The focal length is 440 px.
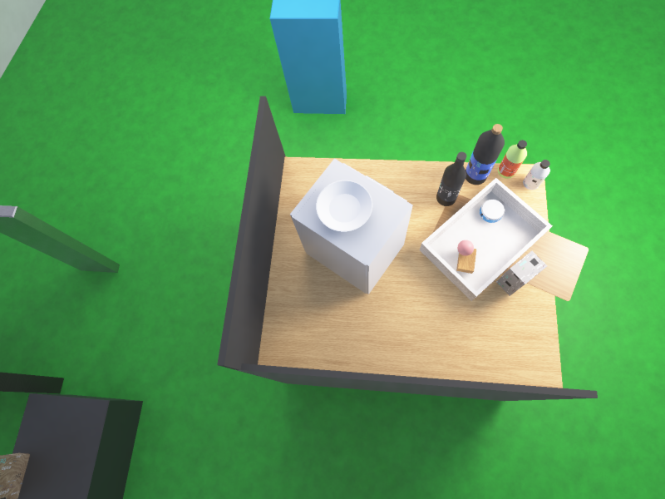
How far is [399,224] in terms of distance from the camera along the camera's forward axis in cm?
132.2

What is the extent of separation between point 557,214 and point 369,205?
1541mm

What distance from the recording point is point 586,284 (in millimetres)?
2250

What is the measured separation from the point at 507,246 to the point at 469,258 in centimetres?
16.1

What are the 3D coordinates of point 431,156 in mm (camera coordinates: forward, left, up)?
(2560, -576, 537)

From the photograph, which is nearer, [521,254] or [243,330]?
[243,330]

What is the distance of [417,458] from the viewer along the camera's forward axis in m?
2.044

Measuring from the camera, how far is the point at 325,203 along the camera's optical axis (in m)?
1.339

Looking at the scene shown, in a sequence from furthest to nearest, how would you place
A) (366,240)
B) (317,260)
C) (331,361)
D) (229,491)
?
(229,491), (317,260), (331,361), (366,240)

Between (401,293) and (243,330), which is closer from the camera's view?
(243,330)

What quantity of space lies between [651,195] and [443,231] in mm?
1532

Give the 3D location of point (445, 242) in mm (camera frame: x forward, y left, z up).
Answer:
(1638, -418, 26)

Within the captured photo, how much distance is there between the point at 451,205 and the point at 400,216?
455 millimetres

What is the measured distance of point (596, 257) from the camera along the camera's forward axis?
90.27 inches

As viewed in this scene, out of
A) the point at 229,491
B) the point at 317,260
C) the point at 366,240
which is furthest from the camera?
the point at 229,491

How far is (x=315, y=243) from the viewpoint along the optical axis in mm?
1438

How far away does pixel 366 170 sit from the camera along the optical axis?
1.767m

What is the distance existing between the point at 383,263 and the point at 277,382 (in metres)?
1.050

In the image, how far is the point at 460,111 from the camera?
2.646 meters

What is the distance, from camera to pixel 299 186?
1766 millimetres

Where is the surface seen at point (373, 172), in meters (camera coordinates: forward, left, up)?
(1.762, -0.164, 0.307)

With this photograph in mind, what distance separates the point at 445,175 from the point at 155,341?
5.610ft
